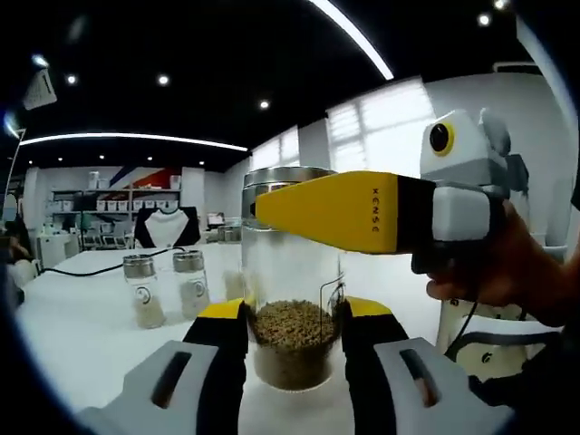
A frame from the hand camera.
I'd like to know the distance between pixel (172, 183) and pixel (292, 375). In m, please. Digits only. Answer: 5.30
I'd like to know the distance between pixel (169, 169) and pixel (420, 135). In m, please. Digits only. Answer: 5.55
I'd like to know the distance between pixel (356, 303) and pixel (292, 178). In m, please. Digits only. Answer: 0.08
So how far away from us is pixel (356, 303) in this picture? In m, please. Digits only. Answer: 0.09
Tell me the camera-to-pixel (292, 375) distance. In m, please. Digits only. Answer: 0.08
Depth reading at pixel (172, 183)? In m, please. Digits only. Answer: 4.19
